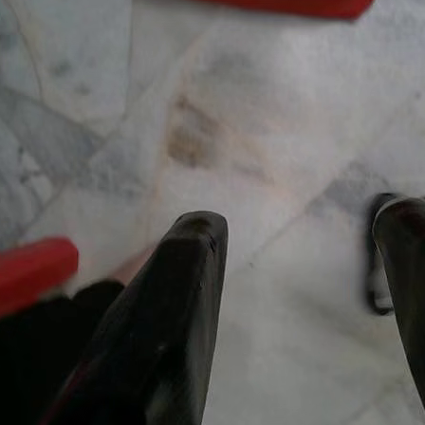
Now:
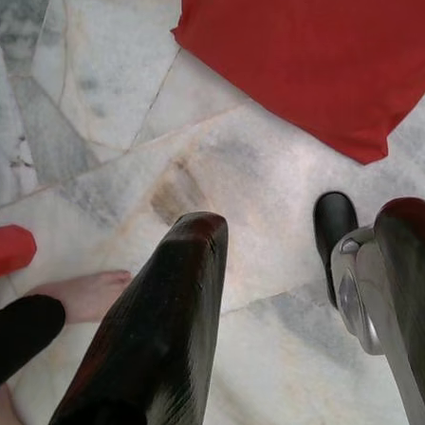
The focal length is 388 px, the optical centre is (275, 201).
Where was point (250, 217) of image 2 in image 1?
[269, 122]
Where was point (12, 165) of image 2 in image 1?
[23, 180]
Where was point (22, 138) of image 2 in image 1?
[21, 150]
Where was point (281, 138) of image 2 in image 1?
[265, 31]
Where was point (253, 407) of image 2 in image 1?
[353, 310]
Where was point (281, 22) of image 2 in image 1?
out of view
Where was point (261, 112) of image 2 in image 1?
[236, 16]
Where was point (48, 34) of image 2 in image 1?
[4, 38]
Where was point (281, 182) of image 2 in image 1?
[284, 75]
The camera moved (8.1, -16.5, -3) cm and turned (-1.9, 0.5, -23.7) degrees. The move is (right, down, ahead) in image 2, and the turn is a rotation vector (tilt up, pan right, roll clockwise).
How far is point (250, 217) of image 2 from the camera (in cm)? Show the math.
Match in image 1: (269, 122)
Lens distortion: small
Corrected for the turn = (269, 122) rotated by (1.9, -0.5, 23.7) degrees = (301, 112)
Shift in y = 112 - 217 = -105 px
Pixels from centre = 112 - 201 = -89 px
Depth = (focal length × move down - pixels from centre × move ahead) / shift = (388 × (-16.5) - (-89) × (-3)) / (-105) = (-6402 - 267) / (-105) = -6669 / (-105) = 63.5 cm
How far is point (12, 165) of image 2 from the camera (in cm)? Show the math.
Match in image 1: (23, 180)
Lens distortion: small
Corrected for the turn = (23, 180) rotated by (1.9, -0.5, 23.7) degrees = (49, 66)
Shift in y = 66 - 165 = -99 px
Pixels from centre = 66 - 201 = -135 px
Depth = (focal length × move down - pixels from centre × move ahead) / shift = (388 × (-16.5) - (-135) × (-3)) / (-99) = (-6402 - 405) / (-99) = -6807 / (-99) = 68.8 cm
